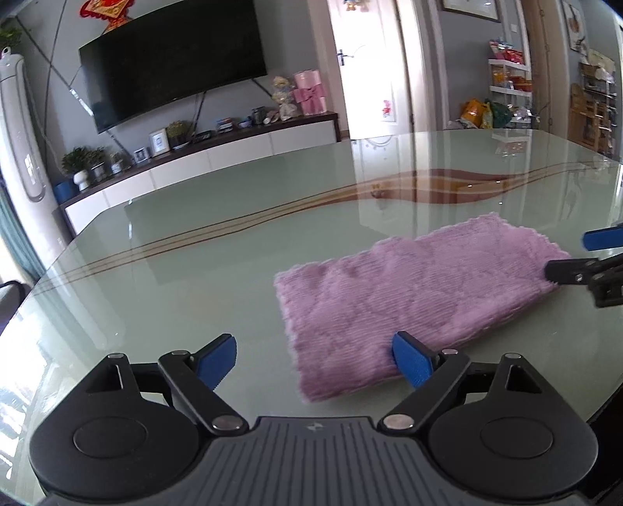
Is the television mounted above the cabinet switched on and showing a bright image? No, its screen is dark.
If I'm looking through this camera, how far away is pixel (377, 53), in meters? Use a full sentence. The scene depth at pixel (377, 53) is 1.93 m.
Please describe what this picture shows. A black gripper with blue-tipped fingers faces a folded pink cloth on a glossy table in a living room, with a television and a long cabinet in the background.
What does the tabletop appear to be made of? The tabletop appears to be made of glass.
